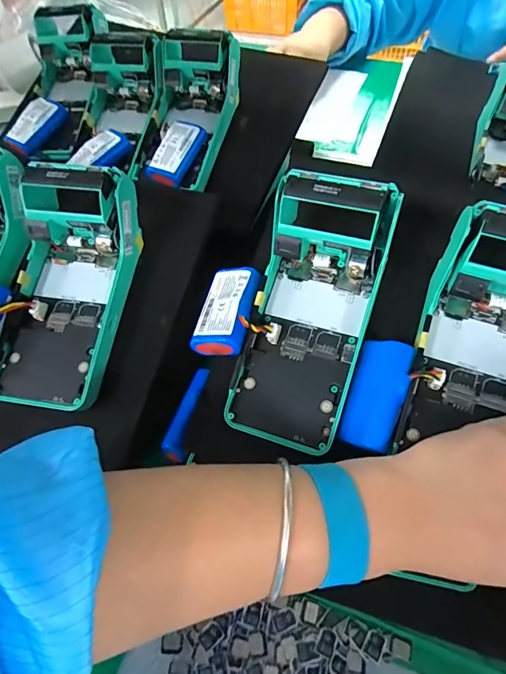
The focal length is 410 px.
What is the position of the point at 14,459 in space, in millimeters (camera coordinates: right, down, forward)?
(-96, 49, 166)

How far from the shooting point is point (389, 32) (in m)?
0.721

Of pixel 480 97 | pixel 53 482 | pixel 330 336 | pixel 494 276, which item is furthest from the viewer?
pixel 480 97

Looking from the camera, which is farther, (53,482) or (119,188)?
(119,188)

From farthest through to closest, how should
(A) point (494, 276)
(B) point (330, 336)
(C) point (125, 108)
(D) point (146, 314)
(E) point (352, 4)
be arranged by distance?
1. (E) point (352, 4)
2. (C) point (125, 108)
3. (D) point (146, 314)
4. (B) point (330, 336)
5. (A) point (494, 276)

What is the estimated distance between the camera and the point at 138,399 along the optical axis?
0.987ft

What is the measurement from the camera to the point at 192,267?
33.2cm

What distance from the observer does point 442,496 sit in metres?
0.196

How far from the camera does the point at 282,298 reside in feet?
0.976

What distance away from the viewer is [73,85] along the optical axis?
1.678ft

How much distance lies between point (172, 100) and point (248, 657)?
1.672 feet

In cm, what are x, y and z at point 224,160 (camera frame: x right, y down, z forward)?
(-3.0, -18.9, 44.1)

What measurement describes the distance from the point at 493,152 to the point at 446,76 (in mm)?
114

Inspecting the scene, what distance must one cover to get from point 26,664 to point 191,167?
39.2 centimetres

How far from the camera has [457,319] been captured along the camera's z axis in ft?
0.886

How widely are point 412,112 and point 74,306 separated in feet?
1.258

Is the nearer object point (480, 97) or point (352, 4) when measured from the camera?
point (480, 97)

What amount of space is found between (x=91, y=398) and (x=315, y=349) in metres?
0.159

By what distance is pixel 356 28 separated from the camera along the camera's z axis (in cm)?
64.8

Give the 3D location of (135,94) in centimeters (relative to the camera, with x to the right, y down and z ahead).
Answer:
(-13.1, -27.0, 46.1)

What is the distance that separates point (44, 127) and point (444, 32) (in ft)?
2.171

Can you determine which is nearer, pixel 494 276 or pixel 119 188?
pixel 494 276

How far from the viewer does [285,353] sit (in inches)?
11.11
